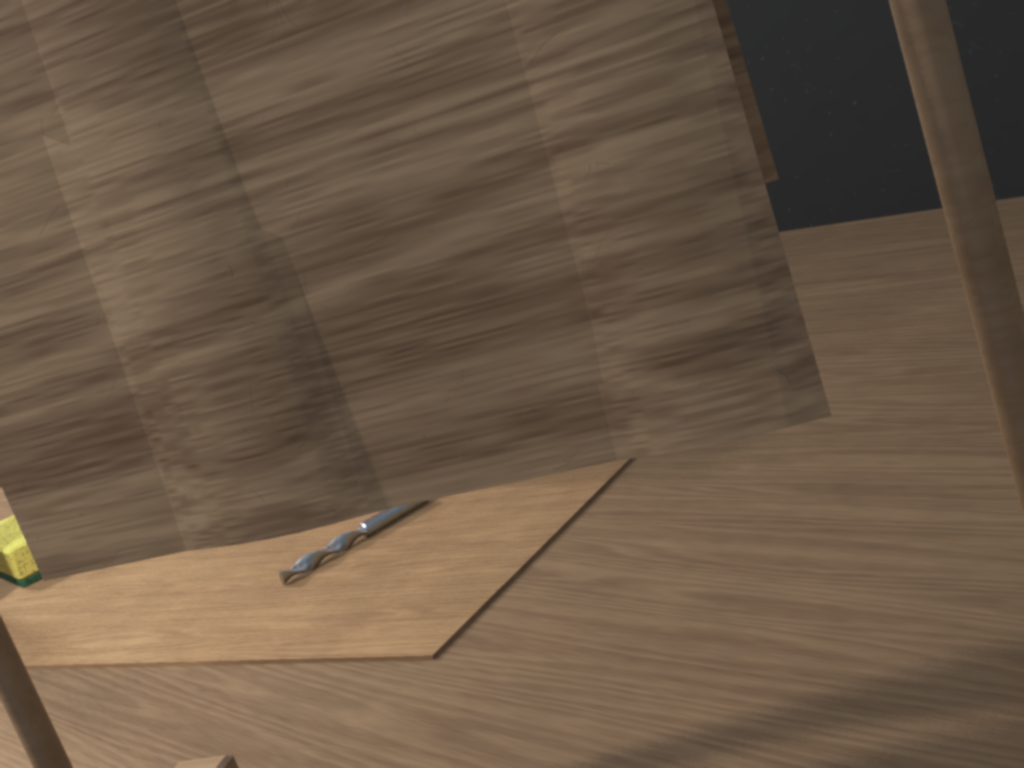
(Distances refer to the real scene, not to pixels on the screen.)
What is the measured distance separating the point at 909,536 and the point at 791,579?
0.057 metres

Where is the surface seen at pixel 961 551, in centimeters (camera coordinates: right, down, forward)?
(19.3, 7.2, 57.1)

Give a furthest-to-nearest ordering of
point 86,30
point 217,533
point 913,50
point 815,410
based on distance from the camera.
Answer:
1. point 217,533
2. point 86,30
3. point 815,410
4. point 913,50

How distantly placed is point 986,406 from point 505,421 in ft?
1.349

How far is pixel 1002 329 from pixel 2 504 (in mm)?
1184

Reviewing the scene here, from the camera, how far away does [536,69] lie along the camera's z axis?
1.173 ft

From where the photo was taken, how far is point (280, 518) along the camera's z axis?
425 mm

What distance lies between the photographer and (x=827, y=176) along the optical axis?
49.50 inches

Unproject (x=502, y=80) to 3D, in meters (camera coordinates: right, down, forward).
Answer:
(-0.003, -0.082, 0.362)

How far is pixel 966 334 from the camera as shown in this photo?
2.752 ft

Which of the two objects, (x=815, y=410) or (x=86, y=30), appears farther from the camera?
(x=86, y=30)

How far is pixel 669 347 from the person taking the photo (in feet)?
1.208

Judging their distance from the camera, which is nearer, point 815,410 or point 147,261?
point 815,410

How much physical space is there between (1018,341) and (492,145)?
0.150 metres

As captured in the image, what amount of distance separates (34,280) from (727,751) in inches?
11.51

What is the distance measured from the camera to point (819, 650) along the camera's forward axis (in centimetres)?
53.3

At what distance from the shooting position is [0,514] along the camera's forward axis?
129.5 centimetres

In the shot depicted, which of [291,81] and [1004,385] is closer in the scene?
[1004,385]

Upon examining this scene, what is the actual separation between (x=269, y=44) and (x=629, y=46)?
0.105 m

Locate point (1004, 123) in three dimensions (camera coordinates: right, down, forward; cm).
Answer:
(41.1, -21.7, 111.3)

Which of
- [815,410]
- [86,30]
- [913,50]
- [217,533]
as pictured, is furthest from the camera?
[217,533]

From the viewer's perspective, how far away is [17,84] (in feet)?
1.340

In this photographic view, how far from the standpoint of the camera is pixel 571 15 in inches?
13.77
